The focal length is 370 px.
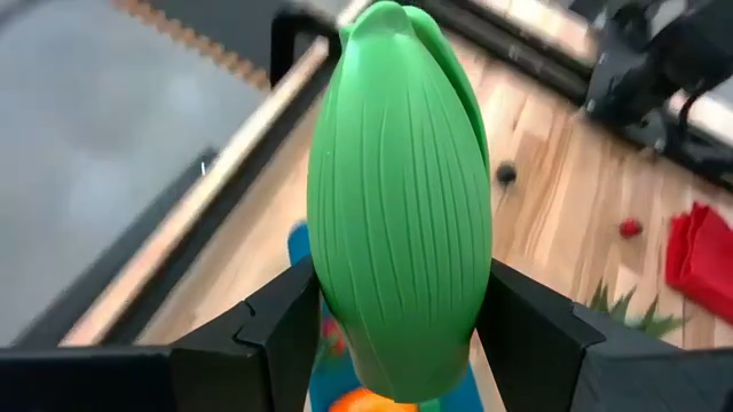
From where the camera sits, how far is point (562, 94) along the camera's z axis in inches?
20.87

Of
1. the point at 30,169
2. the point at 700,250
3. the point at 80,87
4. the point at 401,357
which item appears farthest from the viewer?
the point at 80,87

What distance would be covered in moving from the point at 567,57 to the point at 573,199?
0.759 feet

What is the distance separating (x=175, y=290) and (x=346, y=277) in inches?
11.67

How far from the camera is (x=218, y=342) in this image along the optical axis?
58mm

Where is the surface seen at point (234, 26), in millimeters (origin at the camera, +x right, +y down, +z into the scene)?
(-566, -767, 1549)

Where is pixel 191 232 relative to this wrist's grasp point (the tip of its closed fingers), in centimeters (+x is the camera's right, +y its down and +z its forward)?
(-17.2, 0.3, 22.9)

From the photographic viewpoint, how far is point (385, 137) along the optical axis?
0.241ft

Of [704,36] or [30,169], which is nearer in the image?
[704,36]

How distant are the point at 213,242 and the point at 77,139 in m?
1.230

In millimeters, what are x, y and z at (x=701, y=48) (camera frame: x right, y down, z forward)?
(367, -177, 406)

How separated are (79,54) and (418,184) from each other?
1.750 meters

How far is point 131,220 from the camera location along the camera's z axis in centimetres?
116.3

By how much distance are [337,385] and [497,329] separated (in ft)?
0.884

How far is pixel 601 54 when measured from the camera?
0.548 m

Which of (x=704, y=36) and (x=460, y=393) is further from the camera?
(x=704, y=36)

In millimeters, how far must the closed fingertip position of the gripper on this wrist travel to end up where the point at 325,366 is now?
247

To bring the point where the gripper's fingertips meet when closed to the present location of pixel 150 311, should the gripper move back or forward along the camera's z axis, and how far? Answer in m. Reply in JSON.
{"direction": "forward", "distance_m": 0.198}

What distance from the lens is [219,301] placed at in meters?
0.327

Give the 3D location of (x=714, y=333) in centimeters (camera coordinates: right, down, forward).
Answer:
(40.6, 14.6, 43.2)

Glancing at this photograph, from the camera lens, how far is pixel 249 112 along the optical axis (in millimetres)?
1403

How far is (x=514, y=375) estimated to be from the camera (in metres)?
0.081

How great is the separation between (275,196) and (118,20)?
5.123 feet

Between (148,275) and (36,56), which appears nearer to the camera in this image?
(148,275)

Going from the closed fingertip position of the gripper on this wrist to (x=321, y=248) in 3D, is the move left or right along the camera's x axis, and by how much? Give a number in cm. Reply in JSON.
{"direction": "left", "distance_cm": 2.1}

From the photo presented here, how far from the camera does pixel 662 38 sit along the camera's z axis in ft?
1.405

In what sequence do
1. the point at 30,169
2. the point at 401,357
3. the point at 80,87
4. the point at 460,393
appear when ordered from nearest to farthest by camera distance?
the point at 401,357, the point at 460,393, the point at 30,169, the point at 80,87
